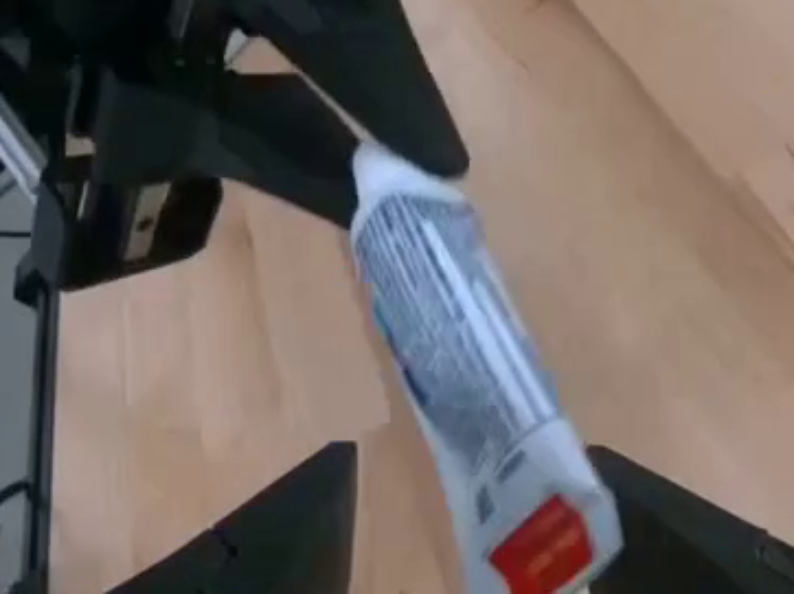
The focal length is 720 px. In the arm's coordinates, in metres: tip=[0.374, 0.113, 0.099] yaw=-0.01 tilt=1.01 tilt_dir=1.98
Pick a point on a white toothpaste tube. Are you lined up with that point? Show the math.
White toothpaste tube: pixel (531, 505)
Spot straight below the gripper: (480, 470)
Offset right in the picture ~ 0.011 m
Offset up in the picture ~ -0.010 m
Picture right, in the arm's axes = (cos(yaw), sin(yaw)) = (cos(-0.01), sin(-0.01)) = (1.000, -0.010)
Picture up, in the arm's axes = (-sin(yaw), cos(yaw)) = (0.010, 1.000)
Move = offset right * picture right + offset up * picture up = 0.011 * (1.000, -0.010) + (-0.010) * (0.010, 1.000) = (0.011, -0.010) m
Target = tip + move = (0.374, 0.113) + (0.011, -0.010) = (0.385, 0.103) m
Distance to move = sqrt(0.011**2 + (-0.010)**2) = 0.015 m
Lined up (within 0.02 m)? 0.015 < 0.02, so yes
